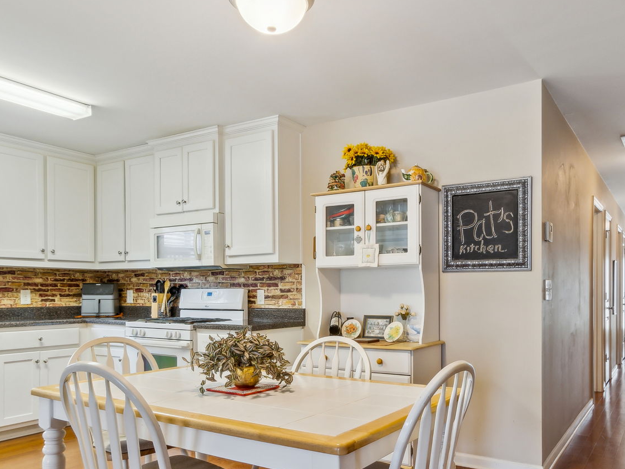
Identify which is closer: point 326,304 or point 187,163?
point 326,304

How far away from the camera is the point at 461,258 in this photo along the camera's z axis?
11.7ft

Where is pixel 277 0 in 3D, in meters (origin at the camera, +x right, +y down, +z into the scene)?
(-0.12, -0.90, 2.21)

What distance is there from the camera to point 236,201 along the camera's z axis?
4.37m

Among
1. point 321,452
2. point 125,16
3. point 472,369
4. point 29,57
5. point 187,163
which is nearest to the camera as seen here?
point 321,452

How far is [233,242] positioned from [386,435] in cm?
294

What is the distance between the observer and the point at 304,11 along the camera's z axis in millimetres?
2283

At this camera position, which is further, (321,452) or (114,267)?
(114,267)

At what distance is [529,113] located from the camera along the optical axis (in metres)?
3.35

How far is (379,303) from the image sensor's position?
3891 mm

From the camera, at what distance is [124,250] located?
5170 millimetres

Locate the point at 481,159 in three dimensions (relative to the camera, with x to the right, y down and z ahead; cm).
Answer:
(112, -48, 353)

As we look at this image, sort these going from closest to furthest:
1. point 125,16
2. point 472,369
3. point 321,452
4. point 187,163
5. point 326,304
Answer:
point 321,452 → point 472,369 → point 125,16 → point 326,304 → point 187,163

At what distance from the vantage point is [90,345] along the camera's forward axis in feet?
8.60

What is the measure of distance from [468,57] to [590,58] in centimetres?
68

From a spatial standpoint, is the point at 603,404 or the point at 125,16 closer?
the point at 125,16

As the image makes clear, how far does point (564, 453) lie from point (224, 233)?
3.08 metres

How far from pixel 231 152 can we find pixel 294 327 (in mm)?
1485

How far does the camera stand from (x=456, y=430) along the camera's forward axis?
5.51 ft

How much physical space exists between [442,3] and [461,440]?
2634mm

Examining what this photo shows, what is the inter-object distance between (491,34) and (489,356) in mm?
1927

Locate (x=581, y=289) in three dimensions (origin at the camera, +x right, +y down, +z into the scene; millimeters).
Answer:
(2400, 488, 4591)

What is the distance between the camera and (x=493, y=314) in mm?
3410
